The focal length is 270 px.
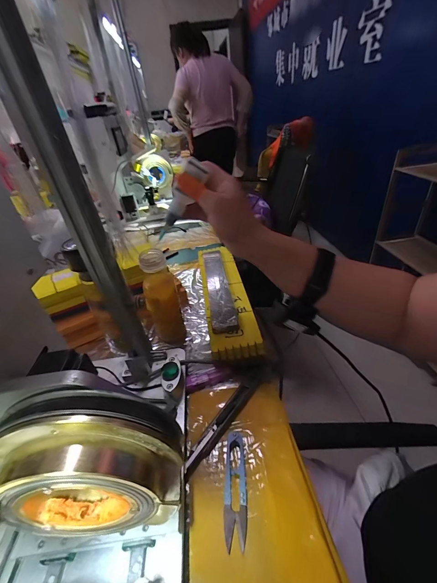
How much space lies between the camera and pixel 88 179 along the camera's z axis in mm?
919

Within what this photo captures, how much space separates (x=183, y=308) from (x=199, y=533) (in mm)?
371

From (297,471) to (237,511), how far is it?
76 millimetres

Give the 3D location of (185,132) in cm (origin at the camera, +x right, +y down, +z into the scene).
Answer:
(-30.4, -146.5, 246.5)

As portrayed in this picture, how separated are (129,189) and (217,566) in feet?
3.82

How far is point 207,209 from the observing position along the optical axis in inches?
13.59

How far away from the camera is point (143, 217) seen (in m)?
1.04

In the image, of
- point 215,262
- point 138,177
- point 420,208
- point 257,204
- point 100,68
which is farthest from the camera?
point 100,68

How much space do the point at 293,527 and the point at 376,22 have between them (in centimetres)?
249.7

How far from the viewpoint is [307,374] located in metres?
1.25

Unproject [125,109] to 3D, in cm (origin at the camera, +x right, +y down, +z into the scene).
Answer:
(-68.1, -133.0, 195.7)

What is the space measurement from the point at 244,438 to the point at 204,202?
0.29 m

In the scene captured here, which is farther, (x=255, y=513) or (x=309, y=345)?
(x=309, y=345)

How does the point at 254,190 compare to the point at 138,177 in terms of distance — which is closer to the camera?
the point at 138,177

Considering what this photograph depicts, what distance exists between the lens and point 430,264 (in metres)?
1.32

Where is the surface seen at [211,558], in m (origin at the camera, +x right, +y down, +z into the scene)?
(-0.006, 0.233, 0.234)

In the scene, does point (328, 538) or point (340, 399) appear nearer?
point (328, 538)

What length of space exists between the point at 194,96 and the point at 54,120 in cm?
257.1

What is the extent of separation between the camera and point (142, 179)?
1.06 metres

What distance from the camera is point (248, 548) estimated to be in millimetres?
240

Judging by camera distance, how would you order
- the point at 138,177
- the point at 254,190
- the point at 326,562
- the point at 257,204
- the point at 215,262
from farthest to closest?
1. the point at 254,190
2. the point at 257,204
3. the point at 138,177
4. the point at 215,262
5. the point at 326,562

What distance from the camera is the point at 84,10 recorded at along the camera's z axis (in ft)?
4.18

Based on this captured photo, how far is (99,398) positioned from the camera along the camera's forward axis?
0.16 metres
